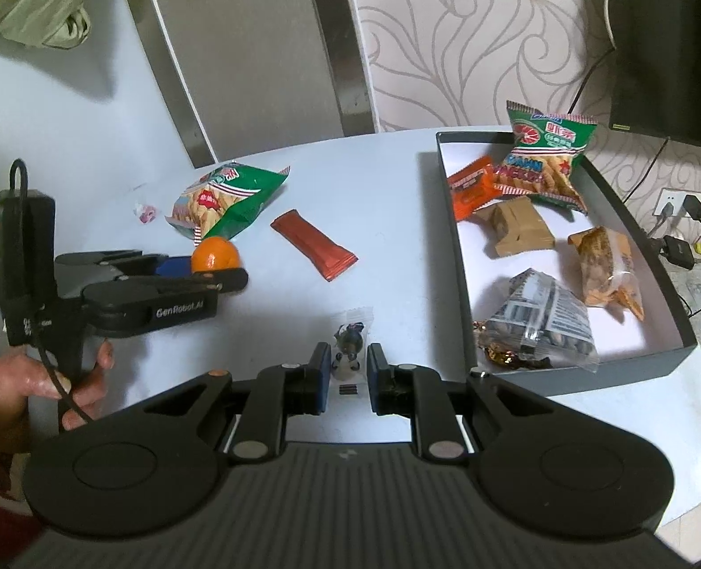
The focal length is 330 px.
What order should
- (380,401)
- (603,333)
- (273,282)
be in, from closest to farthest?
(380,401) < (603,333) < (273,282)

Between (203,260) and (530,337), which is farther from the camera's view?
(203,260)

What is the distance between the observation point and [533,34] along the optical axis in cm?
38.9

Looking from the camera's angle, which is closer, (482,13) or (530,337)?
(530,337)

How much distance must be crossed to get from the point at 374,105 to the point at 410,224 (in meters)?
0.35

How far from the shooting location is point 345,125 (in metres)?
0.53

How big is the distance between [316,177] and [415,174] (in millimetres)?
126

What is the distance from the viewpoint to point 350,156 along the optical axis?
1.415 feet

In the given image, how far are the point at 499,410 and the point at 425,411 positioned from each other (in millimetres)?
18

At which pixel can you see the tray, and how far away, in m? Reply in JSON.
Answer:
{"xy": [461, 261], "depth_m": 0.220}

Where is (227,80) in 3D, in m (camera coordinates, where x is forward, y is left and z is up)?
(0.480, 0.218, 0.360)

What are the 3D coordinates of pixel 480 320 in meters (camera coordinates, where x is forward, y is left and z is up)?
(0.225, -0.093, -0.026)

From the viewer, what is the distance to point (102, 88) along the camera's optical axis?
19.33 inches

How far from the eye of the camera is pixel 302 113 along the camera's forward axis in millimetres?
526

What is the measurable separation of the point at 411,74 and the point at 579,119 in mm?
332

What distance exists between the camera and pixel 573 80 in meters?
0.43

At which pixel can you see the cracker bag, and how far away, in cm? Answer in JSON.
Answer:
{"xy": [225, 195], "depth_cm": 32.3}

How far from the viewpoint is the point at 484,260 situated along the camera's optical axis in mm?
261

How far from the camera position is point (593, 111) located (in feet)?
1.52

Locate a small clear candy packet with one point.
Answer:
(350, 341)
